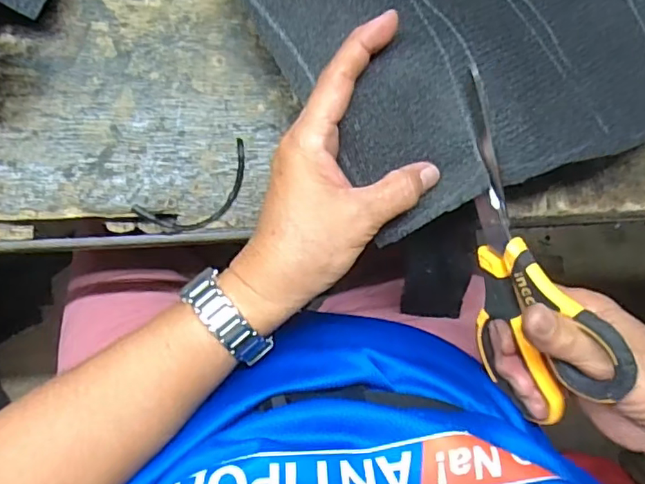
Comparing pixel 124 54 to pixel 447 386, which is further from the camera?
pixel 124 54

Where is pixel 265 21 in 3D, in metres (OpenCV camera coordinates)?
(-0.032, -0.124, 0.311)

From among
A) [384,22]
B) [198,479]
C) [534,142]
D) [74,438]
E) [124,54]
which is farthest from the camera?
[124,54]

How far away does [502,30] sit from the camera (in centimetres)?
34.4

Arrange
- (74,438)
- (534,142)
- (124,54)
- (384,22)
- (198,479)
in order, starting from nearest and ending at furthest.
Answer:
(198,479) → (74,438) → (384,22) → (534,142) → (124,54)

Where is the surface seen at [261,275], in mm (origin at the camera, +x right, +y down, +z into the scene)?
(-30, 17, 275)

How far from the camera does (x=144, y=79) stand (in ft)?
1.17

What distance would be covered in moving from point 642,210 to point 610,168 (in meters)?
0.04

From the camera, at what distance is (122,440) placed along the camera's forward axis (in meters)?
0.26

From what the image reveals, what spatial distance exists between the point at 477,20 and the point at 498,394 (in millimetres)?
227

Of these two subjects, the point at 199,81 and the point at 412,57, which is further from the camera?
the point at 199,81

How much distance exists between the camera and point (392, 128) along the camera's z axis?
0.31m

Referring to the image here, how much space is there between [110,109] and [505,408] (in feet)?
1.00

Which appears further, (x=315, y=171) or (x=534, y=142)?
(x=534, y=142)

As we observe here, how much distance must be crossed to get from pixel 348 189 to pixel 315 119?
38mm

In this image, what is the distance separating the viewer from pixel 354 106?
30.0 centimetres

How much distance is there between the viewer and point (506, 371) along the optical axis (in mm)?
327

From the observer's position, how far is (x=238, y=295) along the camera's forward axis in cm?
27.6

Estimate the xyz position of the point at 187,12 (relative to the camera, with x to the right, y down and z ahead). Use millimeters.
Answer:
(-88, -151, 363)

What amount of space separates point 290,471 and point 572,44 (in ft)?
1.05

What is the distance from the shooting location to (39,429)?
0.26 m

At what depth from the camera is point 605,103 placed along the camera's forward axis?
352mm

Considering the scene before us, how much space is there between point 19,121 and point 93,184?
6.0cm
